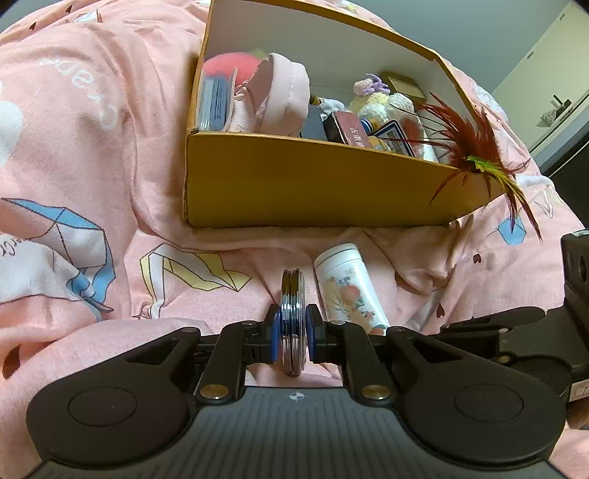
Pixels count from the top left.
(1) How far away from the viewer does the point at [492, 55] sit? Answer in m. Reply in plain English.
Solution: From the look of it, the point at [492, 55] is 1.494 metres from the camera.
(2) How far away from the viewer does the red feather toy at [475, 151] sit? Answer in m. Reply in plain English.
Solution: From the look of it, the red feather toy at [475, 151] is 0.207 metres from the camera.
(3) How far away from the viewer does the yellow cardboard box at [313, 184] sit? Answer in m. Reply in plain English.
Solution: From the look of it, the yellow cardboard box at [313, 184] is 0.175 metres from the camera.
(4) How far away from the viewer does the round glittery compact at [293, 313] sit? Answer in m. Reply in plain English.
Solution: From the look of it, the round glittery compact at [293, 313] is 0.133 metres from the camera.
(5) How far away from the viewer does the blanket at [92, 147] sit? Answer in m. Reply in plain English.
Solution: From the look of it, the blanket at [92, 147] is 0.118 metres from the camera.
